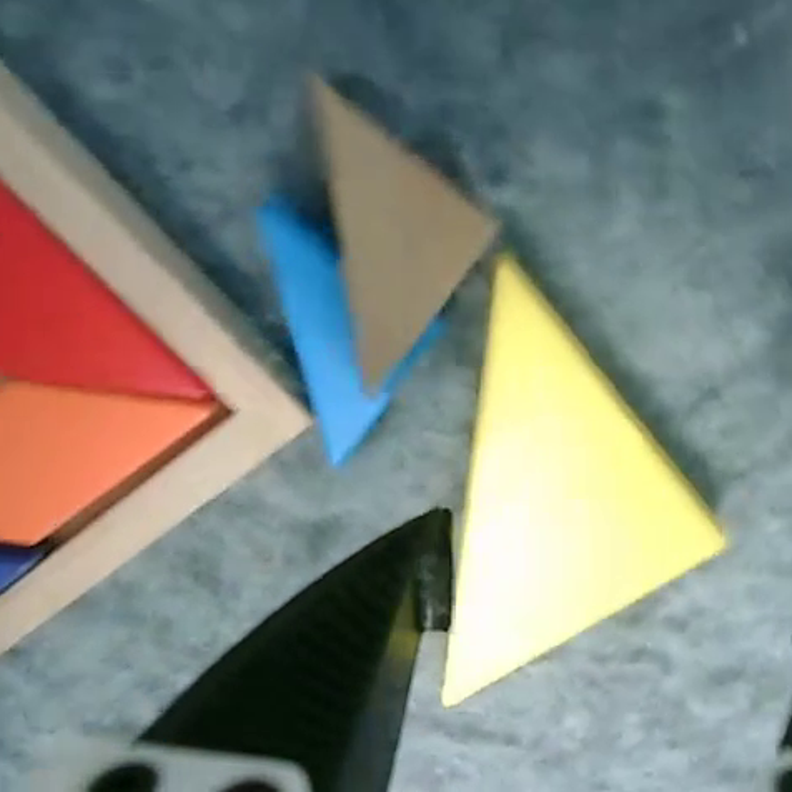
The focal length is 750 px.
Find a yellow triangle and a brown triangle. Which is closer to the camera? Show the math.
Yellow triangle: pixel (584, 518), depth ~ 14.0 cm
Brown triangle: pixel (413, 235), depth ~ 11.5 cm
Comparison: 11.5 < 14.0
Answer: brown triangle
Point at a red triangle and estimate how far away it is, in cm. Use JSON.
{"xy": [34, 316], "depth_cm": 12.3}
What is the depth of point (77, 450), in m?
0.132
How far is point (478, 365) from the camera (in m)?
0.136
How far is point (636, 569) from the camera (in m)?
0.144
